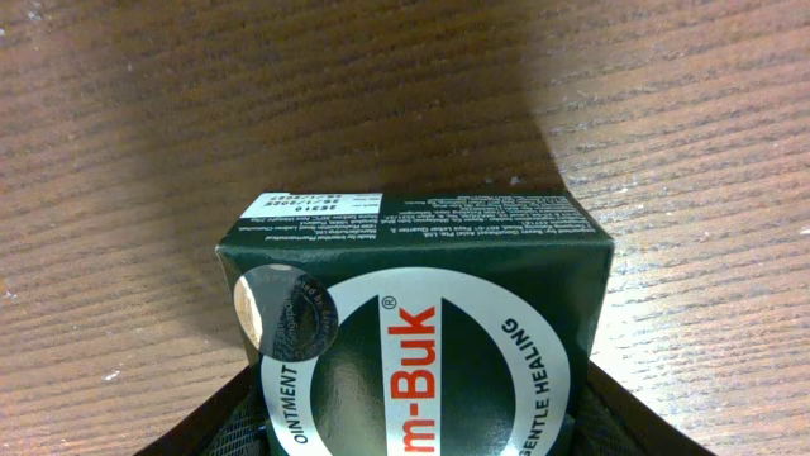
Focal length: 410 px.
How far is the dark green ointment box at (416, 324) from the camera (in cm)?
6.6
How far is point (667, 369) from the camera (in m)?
0.104
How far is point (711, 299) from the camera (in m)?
0.095
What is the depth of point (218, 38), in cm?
7.2
